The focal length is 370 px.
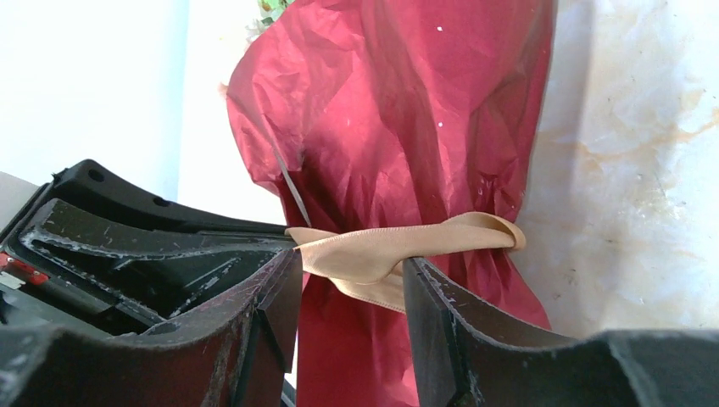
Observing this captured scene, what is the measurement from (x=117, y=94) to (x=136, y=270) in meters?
0.565

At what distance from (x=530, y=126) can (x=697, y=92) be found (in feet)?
0.197

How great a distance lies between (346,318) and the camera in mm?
221

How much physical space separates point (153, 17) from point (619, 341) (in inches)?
30.11

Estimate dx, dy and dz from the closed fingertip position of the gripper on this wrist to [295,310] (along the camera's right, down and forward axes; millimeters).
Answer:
(-19, 17, -18)

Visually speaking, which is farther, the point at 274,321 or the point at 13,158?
the point at 13,158

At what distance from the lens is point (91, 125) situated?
0.592 meters

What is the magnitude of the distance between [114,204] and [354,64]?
144 mm

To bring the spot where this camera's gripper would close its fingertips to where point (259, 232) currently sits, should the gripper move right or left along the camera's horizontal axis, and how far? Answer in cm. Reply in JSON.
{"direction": "left", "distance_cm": 5.3}

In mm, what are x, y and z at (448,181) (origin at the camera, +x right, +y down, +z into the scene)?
(32, -9, 135)

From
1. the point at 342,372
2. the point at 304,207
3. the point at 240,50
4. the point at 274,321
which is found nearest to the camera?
the point at 274,321

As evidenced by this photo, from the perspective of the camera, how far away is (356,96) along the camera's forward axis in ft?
0.663

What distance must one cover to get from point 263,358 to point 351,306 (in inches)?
5.48

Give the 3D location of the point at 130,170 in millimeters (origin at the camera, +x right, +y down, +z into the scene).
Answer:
(-404, -63, 639)

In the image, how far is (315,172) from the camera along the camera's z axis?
0.243 metres

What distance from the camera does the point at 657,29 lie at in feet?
0.492

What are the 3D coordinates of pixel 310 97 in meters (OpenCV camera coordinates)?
(-0.033, -0.072, 0.244)

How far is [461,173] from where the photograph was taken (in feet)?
0.436

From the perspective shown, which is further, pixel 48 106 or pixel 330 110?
pixel 48 106

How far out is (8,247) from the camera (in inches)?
5.94

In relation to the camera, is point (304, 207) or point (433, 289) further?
point (304, 207)

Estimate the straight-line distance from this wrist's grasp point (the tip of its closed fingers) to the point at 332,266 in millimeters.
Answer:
15

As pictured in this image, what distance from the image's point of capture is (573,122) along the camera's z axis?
17.4 cm

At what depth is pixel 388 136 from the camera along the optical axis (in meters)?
0.190

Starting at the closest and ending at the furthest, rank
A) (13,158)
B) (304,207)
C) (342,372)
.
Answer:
(342,372) < (304,207) < (13,158)

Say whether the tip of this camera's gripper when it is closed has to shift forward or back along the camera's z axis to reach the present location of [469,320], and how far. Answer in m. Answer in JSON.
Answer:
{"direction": "back", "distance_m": 0.071}
